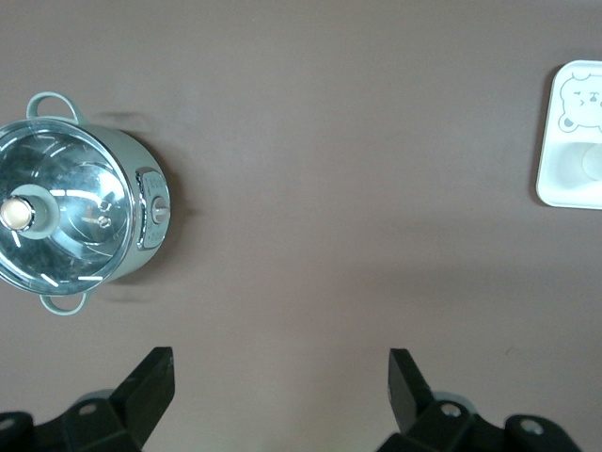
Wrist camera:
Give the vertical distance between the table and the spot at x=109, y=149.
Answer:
Its height is 12.4 cm.
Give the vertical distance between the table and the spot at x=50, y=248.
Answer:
Its height is 11.6 cm.
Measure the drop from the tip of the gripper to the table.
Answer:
The tips are 45.3 cm up.
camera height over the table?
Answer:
The camera is at 60.7 cm.
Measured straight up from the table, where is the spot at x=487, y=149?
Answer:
Its height is 0.0 cm.
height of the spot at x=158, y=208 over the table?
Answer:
Its height is 8.8 cm.
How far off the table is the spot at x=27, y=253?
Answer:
Its height is 12.7 cm.
